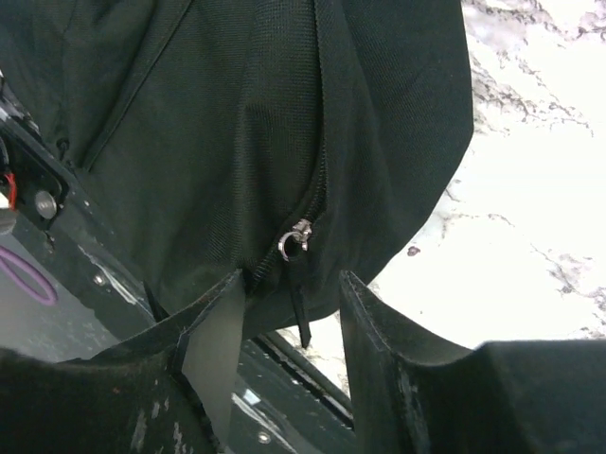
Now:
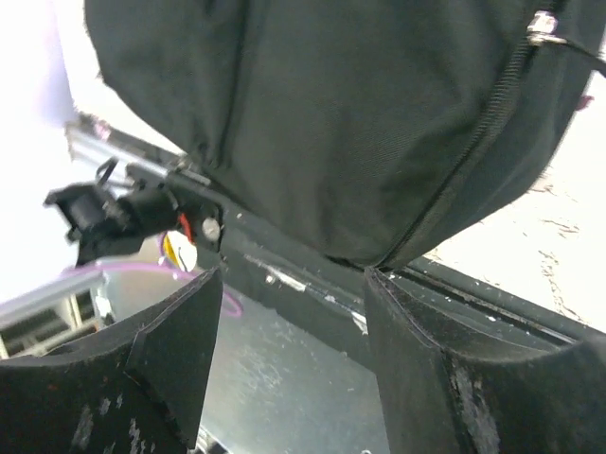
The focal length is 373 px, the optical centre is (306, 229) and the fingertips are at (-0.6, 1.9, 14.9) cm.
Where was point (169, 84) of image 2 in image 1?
[39, 64]
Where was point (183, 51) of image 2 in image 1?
[58, 46]
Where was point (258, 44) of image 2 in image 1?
[147, 75]
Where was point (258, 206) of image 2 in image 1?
[112, 224]
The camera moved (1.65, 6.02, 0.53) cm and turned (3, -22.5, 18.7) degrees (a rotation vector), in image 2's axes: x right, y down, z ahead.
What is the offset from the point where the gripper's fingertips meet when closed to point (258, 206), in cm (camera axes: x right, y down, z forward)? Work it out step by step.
Match in image 1: (112, 224)
Lens distortion: small
Corrected for the turn = (112, 224) rotated by (-3, 22.5, -18.7) degrees = (281, 277)
Disparity in y = 277 - 206 = 71 px
Pixels from centre = 277 - 229 = 48 px
Depth = (focal length * move down - pixels from centre * move ahead) / disparity = (373 * 6.02 - 48 * 0.53) / 71 = (2245.46 - 25.44) / 71 = 2220.02 / 71 = 31.3 cm
Right of the camera = (x - centre x) * depth / focal length = (258 - 306) * 31.3 / 373 = -4.0 cm
Down from the camera = (y - centre y) * depth / focal length = (206 - 229) * 31.3 / 373 = -1.9 cm
From the fingertips = (right, down, depth) - fingertips = (-4.0, -1.9, 31.3) - (-0.6, 1.9, 14.9) = (-3.4, -3.8, 16.4) cm
Would closing now pinch that exact spot? no
